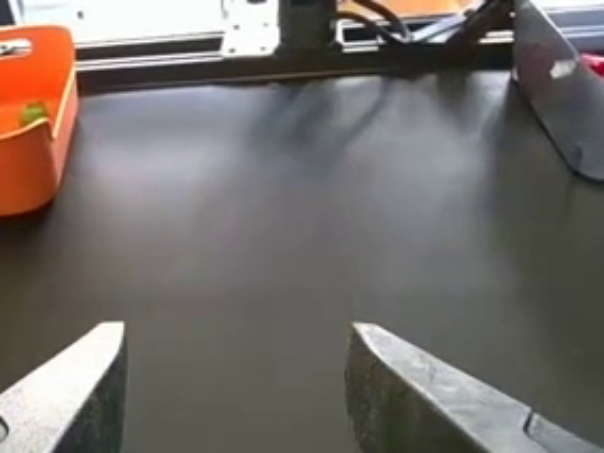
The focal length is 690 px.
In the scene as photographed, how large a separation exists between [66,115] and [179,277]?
200 mm

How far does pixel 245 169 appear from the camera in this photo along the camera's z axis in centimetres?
54.8

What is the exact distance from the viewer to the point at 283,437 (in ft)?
1.182

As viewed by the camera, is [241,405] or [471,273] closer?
[241,405]

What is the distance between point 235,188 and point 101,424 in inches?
17.89

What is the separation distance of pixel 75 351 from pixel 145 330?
0.340m

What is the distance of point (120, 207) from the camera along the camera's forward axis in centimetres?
51.7

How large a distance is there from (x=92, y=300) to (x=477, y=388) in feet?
1.271

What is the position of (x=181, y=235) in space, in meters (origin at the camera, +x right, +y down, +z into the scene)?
(-0.087, 0.006, 0.489)

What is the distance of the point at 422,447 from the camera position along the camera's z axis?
0.083 meters

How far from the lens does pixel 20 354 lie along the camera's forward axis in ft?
1.322

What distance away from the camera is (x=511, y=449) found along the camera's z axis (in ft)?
0.231

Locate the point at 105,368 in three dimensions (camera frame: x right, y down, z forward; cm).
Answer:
(-2.5, 1.8, 8.3)

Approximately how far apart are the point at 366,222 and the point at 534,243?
10.6cm

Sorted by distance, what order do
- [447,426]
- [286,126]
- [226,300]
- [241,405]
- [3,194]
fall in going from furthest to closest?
[286,126] → [3,194] → [226,300] → [241,405] → [447,426]

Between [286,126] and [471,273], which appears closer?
[471,273]

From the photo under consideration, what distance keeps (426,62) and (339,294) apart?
31.0cm

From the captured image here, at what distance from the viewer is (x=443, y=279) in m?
0.449

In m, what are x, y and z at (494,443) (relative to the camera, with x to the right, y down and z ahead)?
(0.019, 0.021, 0.072)

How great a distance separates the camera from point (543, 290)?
0.440 m

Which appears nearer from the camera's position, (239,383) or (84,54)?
(239,383)

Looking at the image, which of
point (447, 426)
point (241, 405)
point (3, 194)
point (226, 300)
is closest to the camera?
point (447, 426)

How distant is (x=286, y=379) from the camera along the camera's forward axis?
38.9 cm
